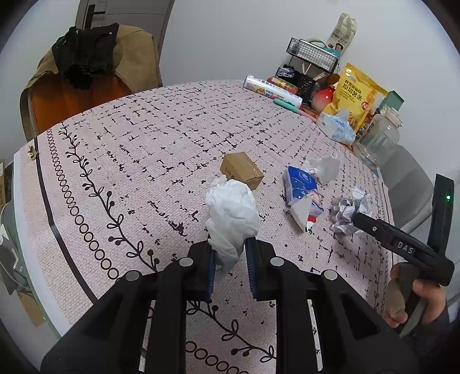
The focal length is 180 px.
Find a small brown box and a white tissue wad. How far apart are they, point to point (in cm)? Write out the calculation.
Small brown box: pixel (237, 167), depth ≈ 20.8 cm
White tissue wad: pixel (232, 222), depth ≈ 10.0 cm
Difference across the image ≈ 4.3 cm
Depth difference = 20.8 − 10.0 = 10.8 cm
Total distance = √(difference across the image² + depth difference²) = √(4.3² + 10.8²) = 11.6 cm
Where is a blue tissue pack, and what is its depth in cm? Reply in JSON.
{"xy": [299, 183], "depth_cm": 22.7}
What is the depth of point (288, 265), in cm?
7.2
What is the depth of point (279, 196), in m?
0.235
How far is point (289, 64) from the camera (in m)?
0.830
